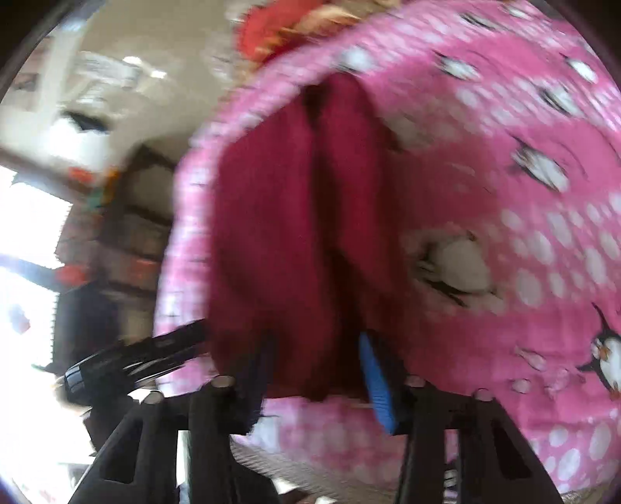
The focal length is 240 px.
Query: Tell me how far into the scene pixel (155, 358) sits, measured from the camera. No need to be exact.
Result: 14 centimeters.
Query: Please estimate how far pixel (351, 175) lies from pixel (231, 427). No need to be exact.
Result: 14 centimeters.
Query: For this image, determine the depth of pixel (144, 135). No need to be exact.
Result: 115 centimeters.
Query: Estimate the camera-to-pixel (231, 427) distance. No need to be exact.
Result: 6 centimeters.
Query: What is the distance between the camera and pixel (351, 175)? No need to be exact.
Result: 13 centimeters.
